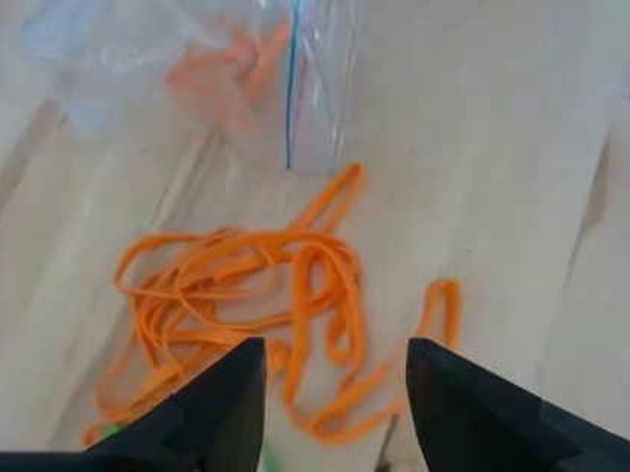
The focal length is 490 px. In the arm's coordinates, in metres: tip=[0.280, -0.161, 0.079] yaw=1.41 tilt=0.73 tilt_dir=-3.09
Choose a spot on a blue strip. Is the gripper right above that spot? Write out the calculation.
Blue strip: pixel (295, 27)
Going straight down, the gripper lands at: (345, 400)
Gap right in the image ≈ -0.017 m
Gap up in the image ≈ 0.185 m
Image right, in the arm's axes = (cos(yaw), sin(yaw)) = (cos(1.41), sin(1.41)) = (0.160, 0.987)
Image up, in the arm's axes = (-sin(yaw), cos(yaw)) = (-0.987, 0.160)
Move = gap right × image right + gap up × image up = -0.017 × (0.160, 0.987) + 0.185 × (-0.987, 0.160) = (-0.185, 0.013) m
New position = tip + move = (0.280, -0.161) + (-0.185, 0.013) = (0.095, -0.148) m
Length of the move = √((-0.185)² + 0.013²) = 0.185 m
Lined up (within 0.02 m)? 0.185 ≥ 0.02, so no
